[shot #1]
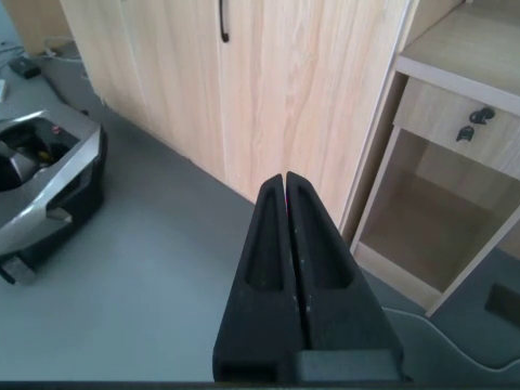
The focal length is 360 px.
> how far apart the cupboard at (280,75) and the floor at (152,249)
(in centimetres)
63.5 centimeters
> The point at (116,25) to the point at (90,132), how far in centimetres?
32.1 centimeters
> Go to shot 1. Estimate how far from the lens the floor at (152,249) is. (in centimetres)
110.2 centimeters
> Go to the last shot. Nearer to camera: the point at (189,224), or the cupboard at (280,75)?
the cupboard at (280,75)
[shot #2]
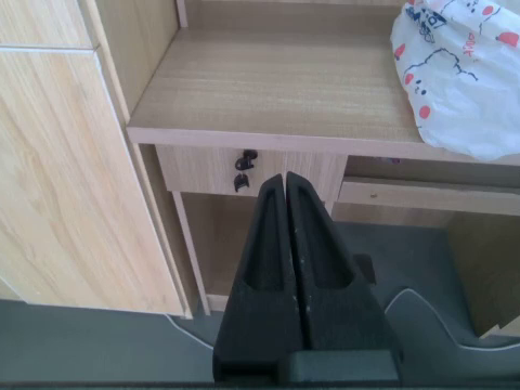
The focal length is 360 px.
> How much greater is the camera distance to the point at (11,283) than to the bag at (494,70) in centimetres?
41.3 centimeters
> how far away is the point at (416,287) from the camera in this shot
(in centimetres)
112.8 centimeters
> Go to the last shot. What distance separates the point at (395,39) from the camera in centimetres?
60.0 centimeters
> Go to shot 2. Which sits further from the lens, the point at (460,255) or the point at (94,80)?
the point at (460,255)
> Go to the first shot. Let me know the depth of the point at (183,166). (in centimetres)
131.8 centimeters
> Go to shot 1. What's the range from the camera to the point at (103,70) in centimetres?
126.5 centimeters
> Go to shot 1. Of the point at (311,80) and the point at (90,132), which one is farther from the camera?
the point at (90,132)
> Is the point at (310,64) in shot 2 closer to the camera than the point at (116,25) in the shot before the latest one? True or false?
true
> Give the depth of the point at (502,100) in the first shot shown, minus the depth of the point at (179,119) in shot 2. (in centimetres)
7.9 centimeters
